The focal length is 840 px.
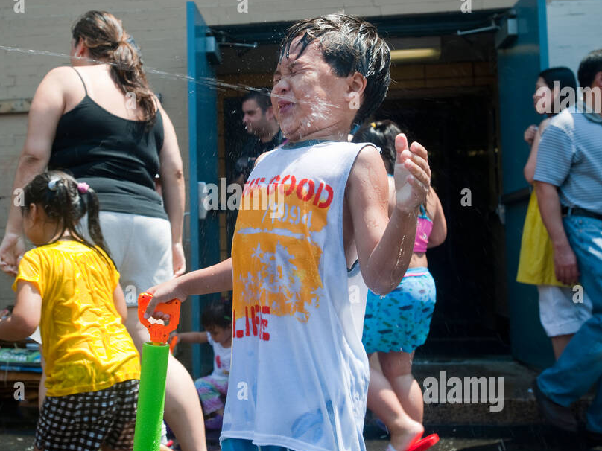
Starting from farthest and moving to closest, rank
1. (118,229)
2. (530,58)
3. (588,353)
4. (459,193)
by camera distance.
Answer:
(530,58) → (588,353) → (118,229) → (459,193)

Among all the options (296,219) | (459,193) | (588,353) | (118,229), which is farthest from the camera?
(588,353)

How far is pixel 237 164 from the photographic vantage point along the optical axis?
6.76 ft

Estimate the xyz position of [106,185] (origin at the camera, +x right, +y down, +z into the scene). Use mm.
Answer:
(-679, -140, 2909)

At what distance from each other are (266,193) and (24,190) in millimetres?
1256

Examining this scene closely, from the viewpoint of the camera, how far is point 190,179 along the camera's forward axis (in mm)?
3954

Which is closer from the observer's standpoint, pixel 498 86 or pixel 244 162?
pixel 244 162

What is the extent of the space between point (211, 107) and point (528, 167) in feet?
8.35

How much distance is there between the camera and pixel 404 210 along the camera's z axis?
5.27 feet

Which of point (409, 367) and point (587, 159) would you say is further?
point (587, 159)

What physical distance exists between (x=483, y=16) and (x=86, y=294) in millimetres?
3488

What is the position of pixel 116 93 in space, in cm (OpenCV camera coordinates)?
(-63, -45, 283)

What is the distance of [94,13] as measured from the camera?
3.07 metres

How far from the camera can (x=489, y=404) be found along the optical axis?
15.1 ft

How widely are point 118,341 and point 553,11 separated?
171 inches

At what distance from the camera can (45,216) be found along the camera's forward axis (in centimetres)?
281

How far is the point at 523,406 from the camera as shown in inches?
181

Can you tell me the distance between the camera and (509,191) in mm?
5604

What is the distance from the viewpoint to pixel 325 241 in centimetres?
180

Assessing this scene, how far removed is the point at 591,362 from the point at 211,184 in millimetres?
2824

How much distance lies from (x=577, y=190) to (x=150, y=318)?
295cm

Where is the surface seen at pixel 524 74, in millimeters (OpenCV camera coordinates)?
(1411, -958, 5438)
